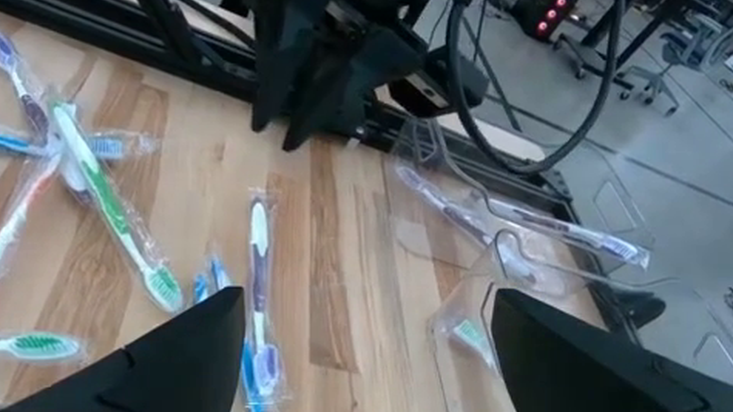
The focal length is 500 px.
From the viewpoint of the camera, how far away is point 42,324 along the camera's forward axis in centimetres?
27.7

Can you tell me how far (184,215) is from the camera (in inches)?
15.17

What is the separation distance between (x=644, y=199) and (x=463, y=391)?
3567 mm

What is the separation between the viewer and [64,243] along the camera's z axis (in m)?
0.318

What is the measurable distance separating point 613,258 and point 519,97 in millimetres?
3486

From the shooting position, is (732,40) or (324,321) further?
(732,40)

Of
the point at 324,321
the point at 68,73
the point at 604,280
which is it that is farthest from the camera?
the point at 604,280

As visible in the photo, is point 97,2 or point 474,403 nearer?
point 474,403

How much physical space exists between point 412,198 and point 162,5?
315 mm

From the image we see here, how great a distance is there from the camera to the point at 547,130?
3.625 m

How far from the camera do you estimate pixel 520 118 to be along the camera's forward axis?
355.3cm

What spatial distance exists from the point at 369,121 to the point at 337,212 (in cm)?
15.3

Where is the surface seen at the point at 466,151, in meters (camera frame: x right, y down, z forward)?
(0.129, -0.070, 0.673)

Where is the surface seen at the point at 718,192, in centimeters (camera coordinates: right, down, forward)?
(283.1, -10.6, 431.3)

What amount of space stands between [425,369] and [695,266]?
3.385 m

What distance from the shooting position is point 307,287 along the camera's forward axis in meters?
0.400

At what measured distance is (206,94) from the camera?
19.79 inches

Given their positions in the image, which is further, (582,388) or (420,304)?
(420,304)

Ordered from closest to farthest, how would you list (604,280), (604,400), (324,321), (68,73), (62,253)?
(604,400), (62,253), (324,321), (68,73), (604,280)

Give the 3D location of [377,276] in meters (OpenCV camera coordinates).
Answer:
(0.009, 0.064, 0.448)

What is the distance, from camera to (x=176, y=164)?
418mm

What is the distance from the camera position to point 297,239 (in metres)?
0.431

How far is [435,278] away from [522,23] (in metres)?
5.295
